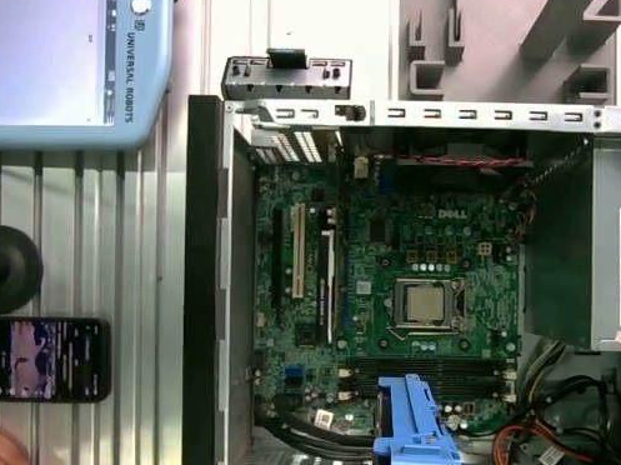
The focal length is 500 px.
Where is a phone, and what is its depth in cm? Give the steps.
Location: (39, 359)
Endpoints: (48, 318), (48, 401)
Apparent span = 401 - 318 = 83 px
True span ≈ 7.9 cm
Depth = focal length * true span / apparent span = 500 * 7.9 / 83 = 47.6 cm
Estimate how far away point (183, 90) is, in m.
0.472
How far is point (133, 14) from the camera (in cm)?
43.1
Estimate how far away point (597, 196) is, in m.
0.320
